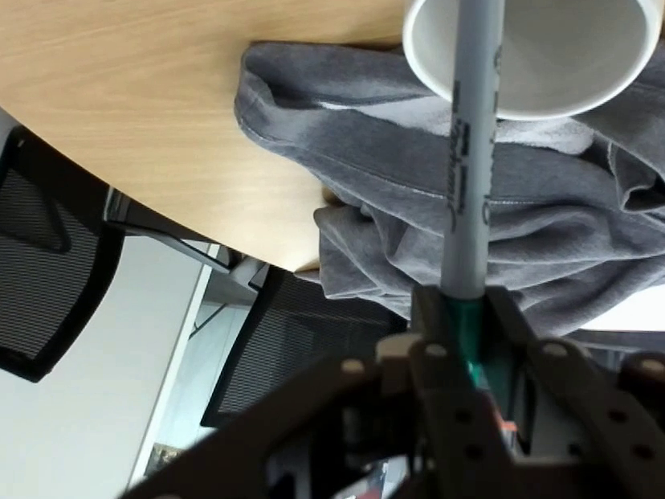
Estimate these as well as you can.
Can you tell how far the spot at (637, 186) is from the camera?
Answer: Approximately 34.4 cm
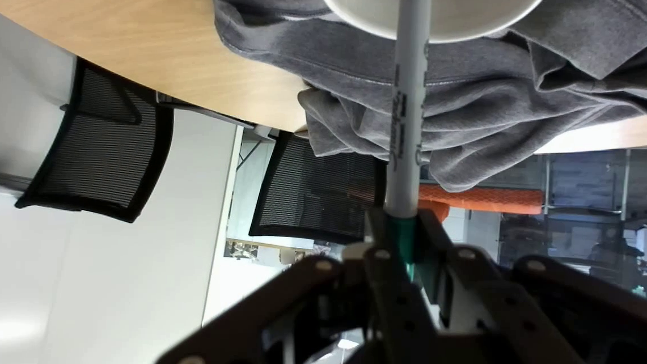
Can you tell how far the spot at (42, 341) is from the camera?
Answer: Approximately 145.8 cm
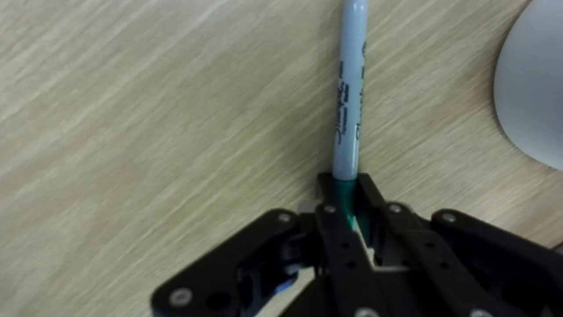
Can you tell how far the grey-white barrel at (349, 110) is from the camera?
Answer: Approximately 14.9 cm
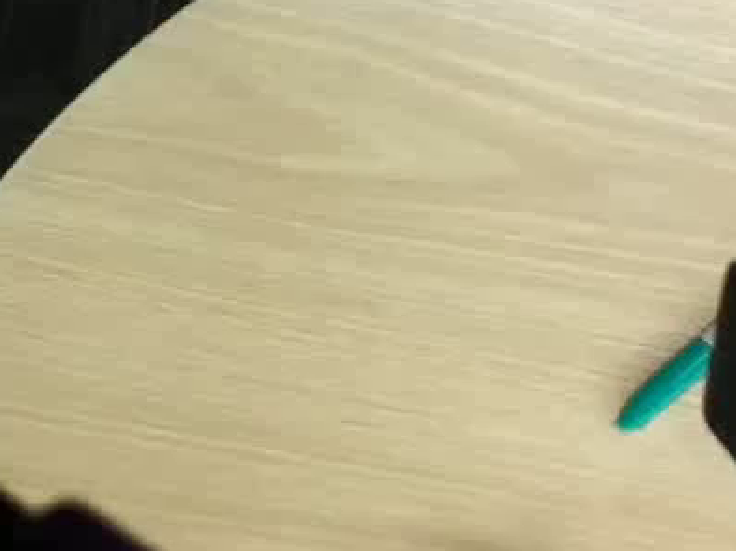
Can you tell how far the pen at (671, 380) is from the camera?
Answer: Approximately 62.6 cm
